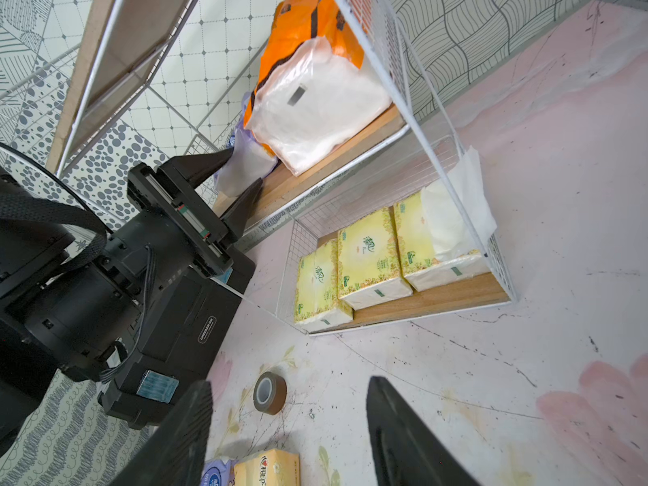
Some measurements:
How far must the arm move sideways so the gripper is aligned with the small brown tape roll at (270,392)?
[A] right: 3 cm [B] left: 3 cm
=> B
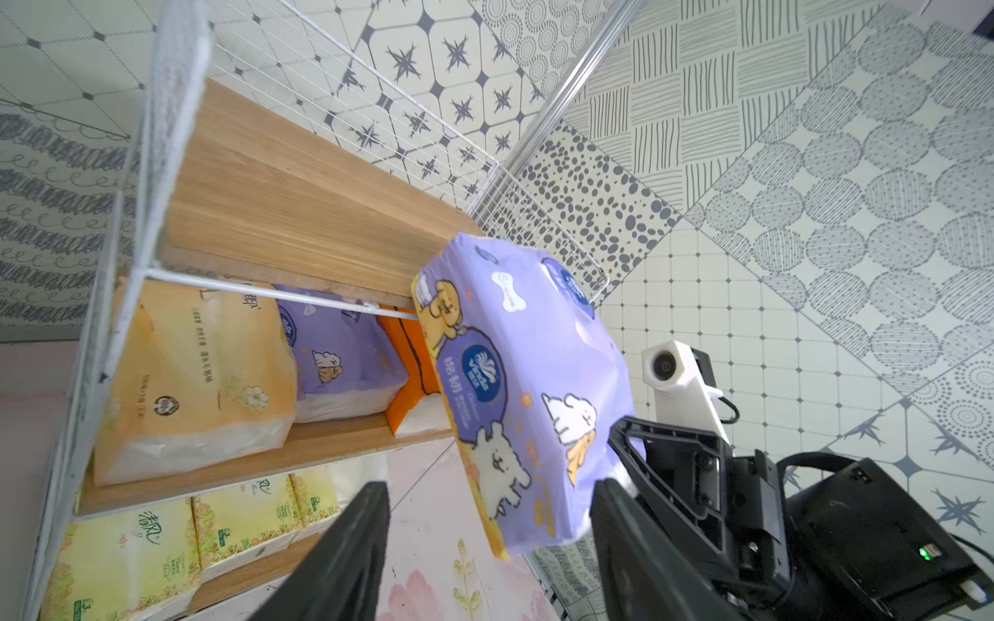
How far must the arm move sideways so the gripper is aligned with the pale orange tissue pack at (202,402)?
[A] right: 17 cm [B] left: 17 cm
=> B
